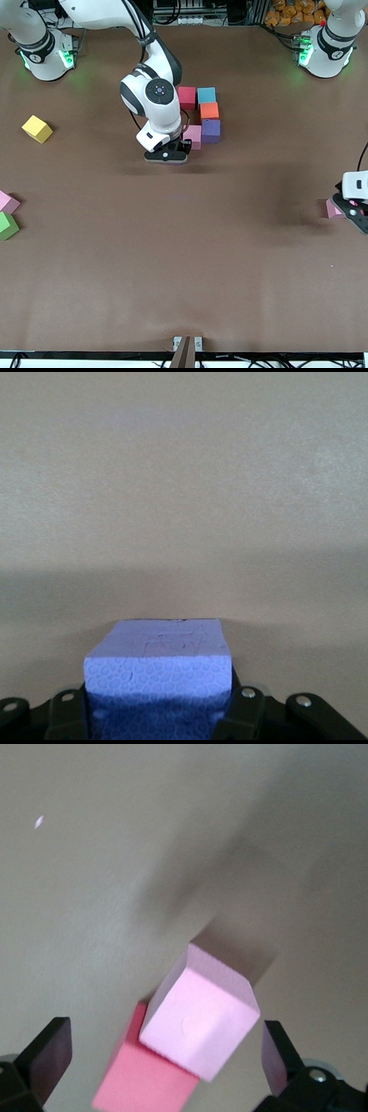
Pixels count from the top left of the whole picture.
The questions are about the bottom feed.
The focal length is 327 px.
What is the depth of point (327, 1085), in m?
0.100
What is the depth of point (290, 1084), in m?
0.101
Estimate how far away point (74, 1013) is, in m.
0.286
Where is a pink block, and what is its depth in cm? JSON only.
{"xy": [201, 1011], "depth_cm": 21.7}
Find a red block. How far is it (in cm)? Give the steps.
Position in the image: (147, 1079)
Edge pixels: (114, 1052), (192, 1090)
Apparent span = sqrt((192 - 114)^2 + (1090 - 1052)^2) = 87 px
Real span ≈ 6.1 cm
Depth = focal length * real span / apparent span = 327 * 6.1 / 87 = 22.9 cm
